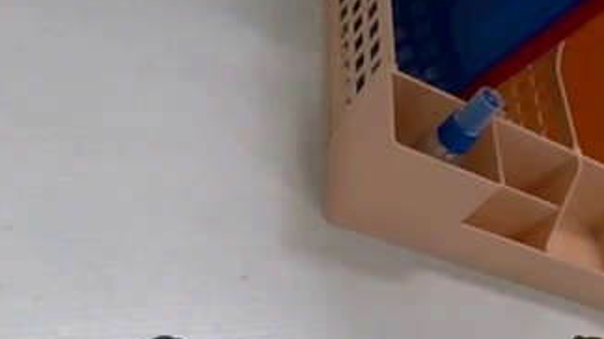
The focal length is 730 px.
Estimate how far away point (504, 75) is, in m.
0.483
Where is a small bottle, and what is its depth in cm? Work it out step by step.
Location: (457, 135)
Endpoints: (434, 155), (497, 92)
Apparent size = sqrt((497 - 434)^2 + (155 - 92)^2) = 89 px
Physical size: about 5.5 cm
Distance from the camera = focal length * physical size / apparent size = 730 * 5.5 / 89 = 45.1 cm
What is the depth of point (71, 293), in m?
0.365
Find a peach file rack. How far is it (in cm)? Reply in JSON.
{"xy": [535, 215], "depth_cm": 52.6}
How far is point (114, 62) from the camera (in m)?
0.452
